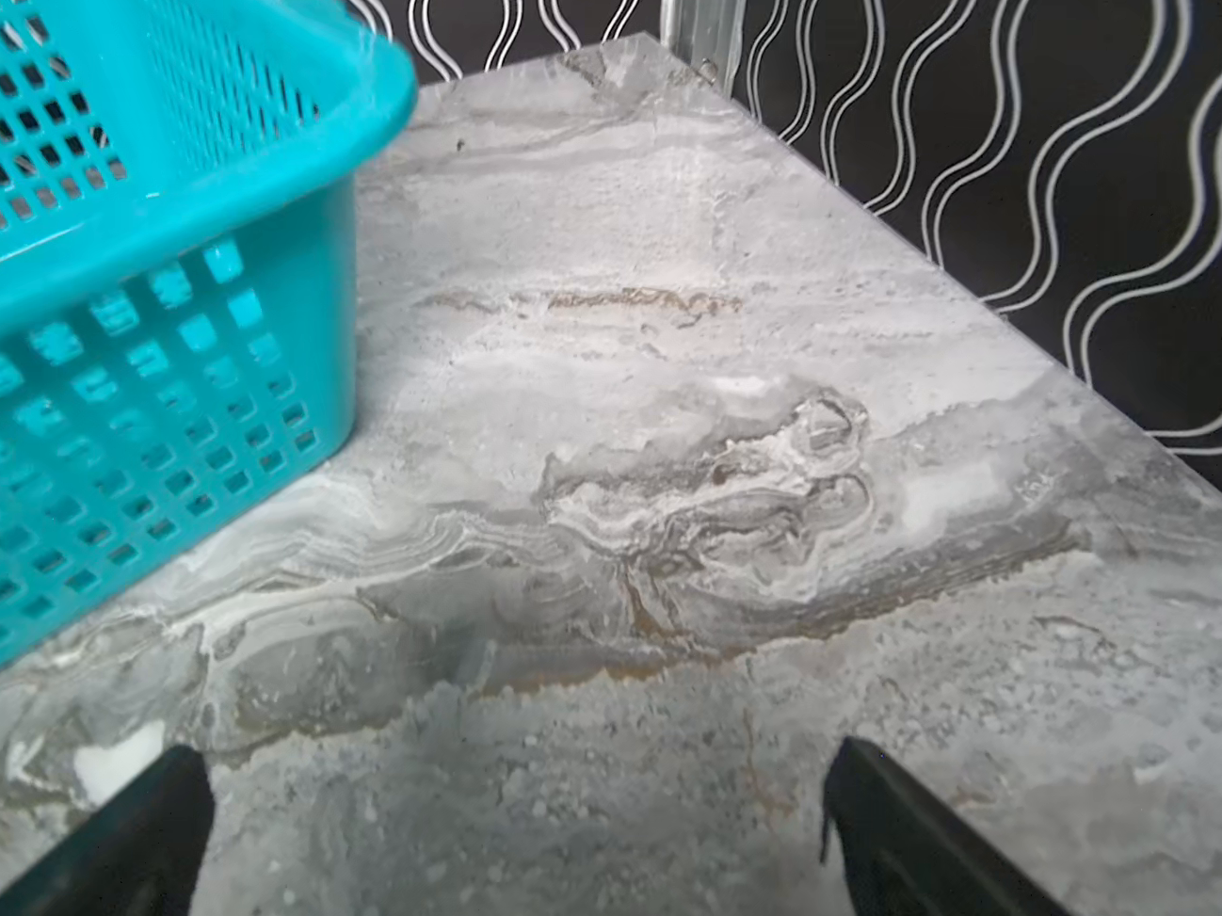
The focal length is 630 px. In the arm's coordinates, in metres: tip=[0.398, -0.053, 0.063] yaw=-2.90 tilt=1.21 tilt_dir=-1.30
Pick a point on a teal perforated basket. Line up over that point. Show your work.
Teal perforated basket: at (11, 141)
Spot straight below the gripper: (549, 858)
Error right in the image ≈ -0.239 m
Error up in the image ≈ 0.252 m
Image right, in the arm's axes = (cos(yaw), sin(yaw)) = (cos(-2.90), sin(-2.90)) = (-0.971, -0.239)
Image up, in the arm's axes = (-sin(yaw), cos(yaw)) = (0.239, -0.971)
Move = error right × image right + error up × image up = -0.239 × (-0.971, -0.239) + 0.252 × (0.239, -0.971) = (0.292, -0.188) m
Goal = tip + move = (0.398, -0.053) + (0.292, -0.188) = (0.690, -0.241) m
Distance to move = √(0.292² + (-0.188)²) = 0.347 m
Lined up before moving (within 0.02 m)? 0.347 ≥ 0.02, so no
